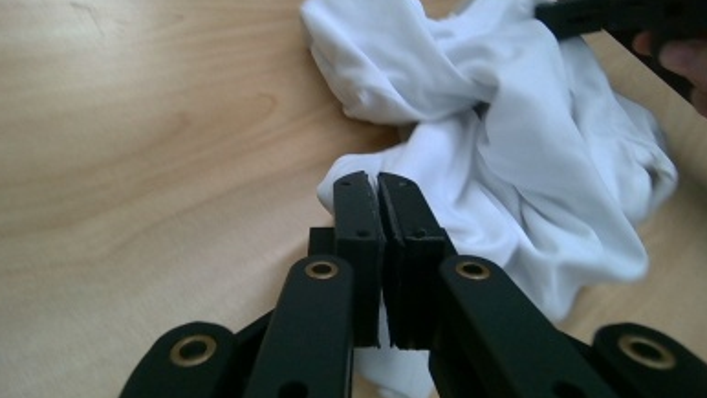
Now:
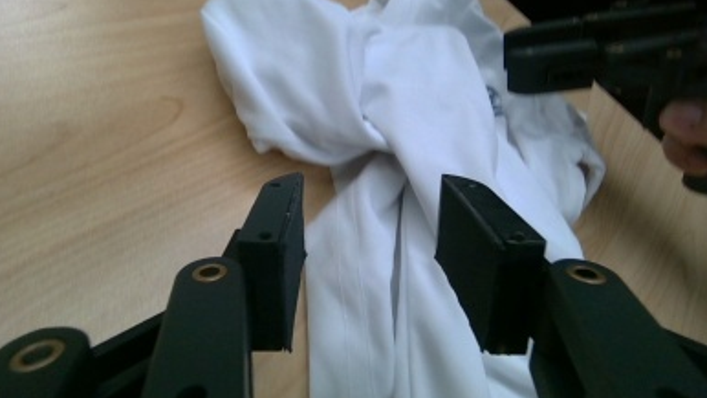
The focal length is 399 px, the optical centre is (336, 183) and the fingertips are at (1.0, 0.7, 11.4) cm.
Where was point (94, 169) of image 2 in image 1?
[207, 152]
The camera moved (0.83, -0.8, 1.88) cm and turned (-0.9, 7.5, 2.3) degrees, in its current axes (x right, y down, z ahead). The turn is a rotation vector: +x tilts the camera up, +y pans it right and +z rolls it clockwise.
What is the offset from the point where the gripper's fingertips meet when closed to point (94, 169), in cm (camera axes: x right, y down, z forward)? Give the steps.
In image 1: (207, 152)
Lens distortion: small
Without the rotation = (207, 152) rotated by (0.9, -7.5, -2.3) degrees = (145, 150)
Disparity in x = 145 - 94 = 51 px
Pixels from centre = 145 - 336 = -191 px
Depth = (focal length × move right - pixels from centre × move ahead) / disparity = (399 × 0.83 - (-191) × 1.88) / 51 = (331.17 - (-359.08)) / 51 = 690.25 / 51 = 13.5 cm
Right of the camera = (x - centre x) × depth / focal length = (94 - 336) × 13.5 / 399 = -8.2 cm
Down from the camera = (y - centre y) × depth / focal length = (169 - 183) × 13.5 / 399 = -0.5 cm
Offset = (right, down, depth) - fingertips = (-8.2, -0.5, 13.5) - (1.0, 0.7, 11.4) = (-9.2, -1.2, 2.1) cm
Between the fingers? no
